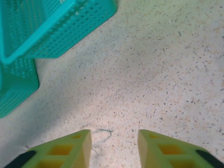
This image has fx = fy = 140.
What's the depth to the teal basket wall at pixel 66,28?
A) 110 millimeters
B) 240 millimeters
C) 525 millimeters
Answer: B) 240 millimeters
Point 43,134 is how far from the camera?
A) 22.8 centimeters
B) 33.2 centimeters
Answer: B) 33.2 centimeters
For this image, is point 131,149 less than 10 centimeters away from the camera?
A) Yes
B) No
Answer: B) No
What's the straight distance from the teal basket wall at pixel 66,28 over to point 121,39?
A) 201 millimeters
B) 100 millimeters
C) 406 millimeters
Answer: B) 100 millimeters
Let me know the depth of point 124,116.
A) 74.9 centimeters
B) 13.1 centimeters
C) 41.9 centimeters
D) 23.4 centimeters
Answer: D) 23.4 centimeters
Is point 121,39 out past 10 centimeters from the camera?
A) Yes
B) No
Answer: A) Yes
